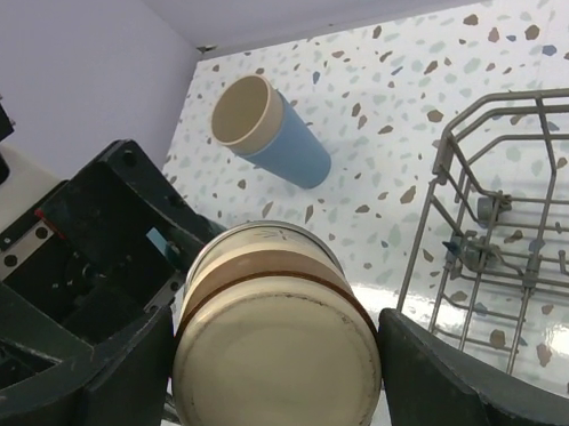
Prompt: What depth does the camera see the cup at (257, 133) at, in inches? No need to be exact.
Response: 19

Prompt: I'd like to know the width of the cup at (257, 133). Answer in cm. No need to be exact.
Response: 8

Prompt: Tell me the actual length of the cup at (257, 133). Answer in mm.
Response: 165

